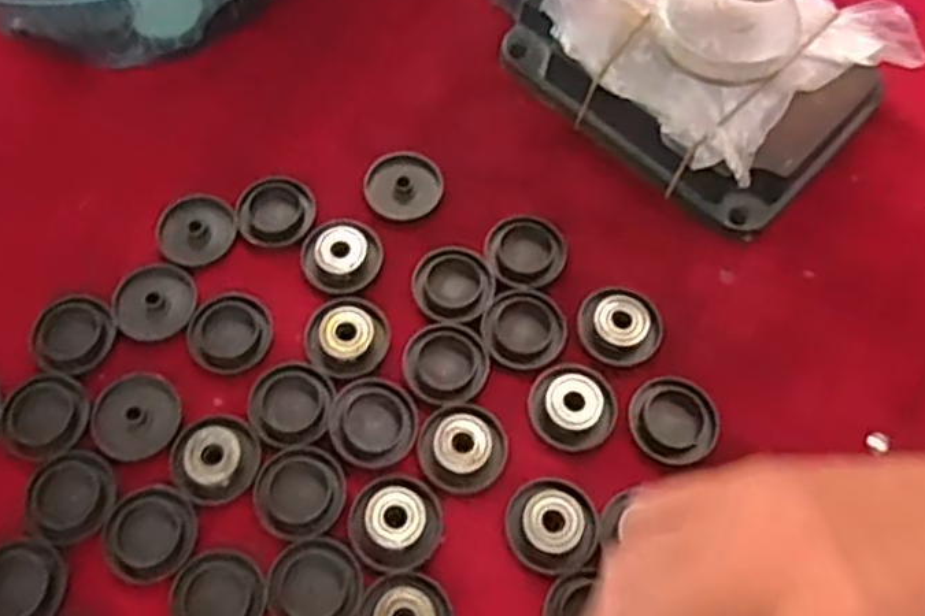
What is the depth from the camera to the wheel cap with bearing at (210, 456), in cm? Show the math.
Edge pixels: (170, 461), (260, 461)
Actual size across the view: about 3.4 cm
Apparent size = 260 - 170 = 90 px
Focal length: about 900 px
Depth = focal length * actual size / apparent size = 900 * 3.4 / 90 = 34.0 cm
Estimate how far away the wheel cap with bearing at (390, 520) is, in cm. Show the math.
Edge pixels: (395, 478), (395, 573)
Actual size across the view: about 3.4 cm
Apparent size = 573 - 478 = 95 px
Depth = focal length * actual size / apparent size = 900 * 3.4 / 95 = 32.2 cm
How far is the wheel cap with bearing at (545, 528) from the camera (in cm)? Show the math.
Edge pixels: (551, 480), (551, 576)
Actual size across the view: about 3.5 cm
Apparent size = 576 - 480 = 96 px
Depth = focal length * actual size / apparent size = 900 * 3.5 / 96 = 32.8 cm
